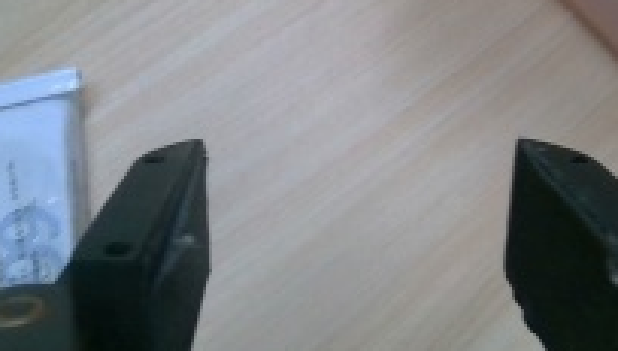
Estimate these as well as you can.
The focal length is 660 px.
greater camera distance (the tube located at (25, 207), point (362, 110)) = point (362, 110)
spatial distance point (407, 255) to the tube located at (25, 207) = 104 millimeters
point (234, 216) depth = 184 millimeters
point (431, 158) distance from lens = 200 millimeters
distance from point (374, 146) to point (371, 192) = 14 millimeters
depth of point (362, 13) = 210 millimeters
